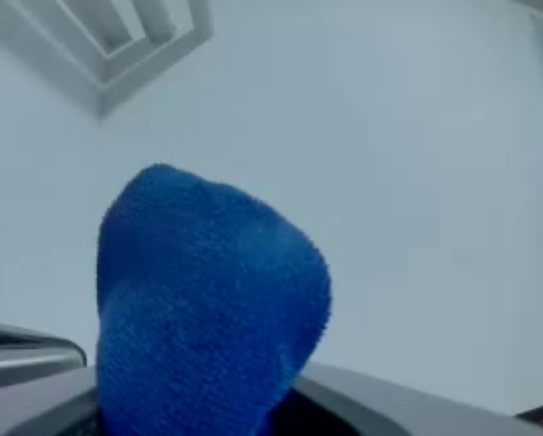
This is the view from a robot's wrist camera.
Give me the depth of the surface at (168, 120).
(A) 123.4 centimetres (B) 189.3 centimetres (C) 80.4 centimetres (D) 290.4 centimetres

A

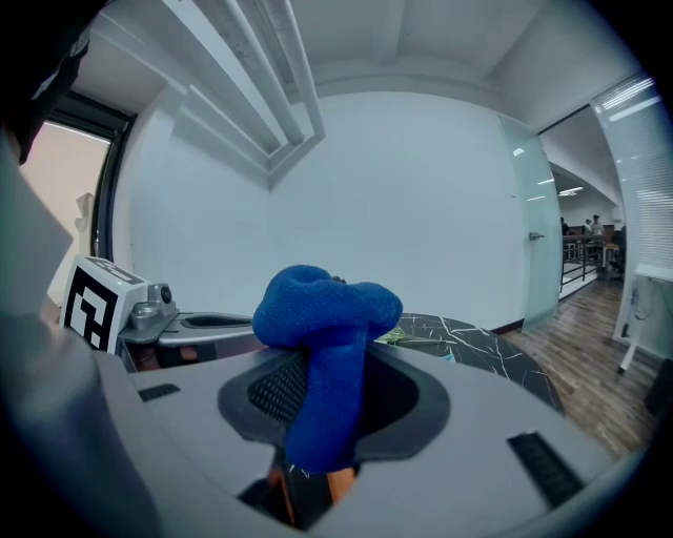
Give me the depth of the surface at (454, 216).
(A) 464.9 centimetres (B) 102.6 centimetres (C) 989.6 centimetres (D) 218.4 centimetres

B

